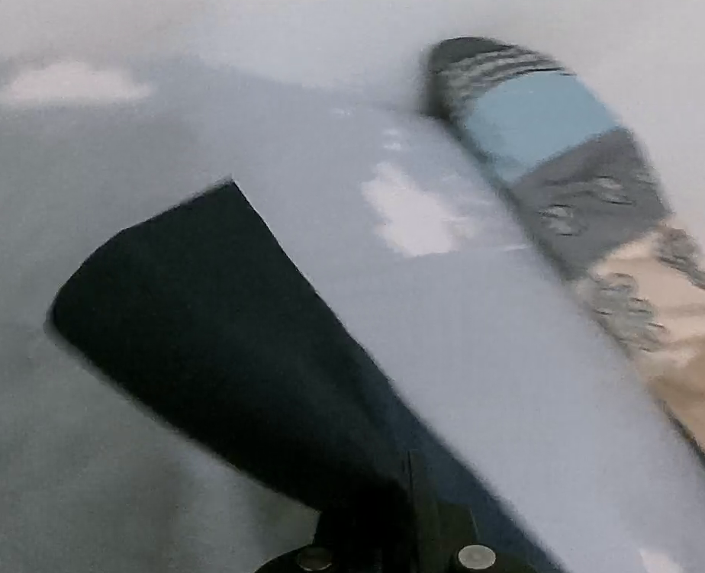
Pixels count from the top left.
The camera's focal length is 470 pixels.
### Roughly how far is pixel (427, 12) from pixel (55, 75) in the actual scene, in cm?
approximately 44.2 centimeters

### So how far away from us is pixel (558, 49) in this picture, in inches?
approximately 29.8 inches

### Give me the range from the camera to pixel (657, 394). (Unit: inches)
approximately 18.2 inches

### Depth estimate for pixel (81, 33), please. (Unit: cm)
approximately 29.7 centimeters

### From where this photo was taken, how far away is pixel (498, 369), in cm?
approximately 31.3 centimeters

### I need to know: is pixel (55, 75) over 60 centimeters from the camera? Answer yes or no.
no

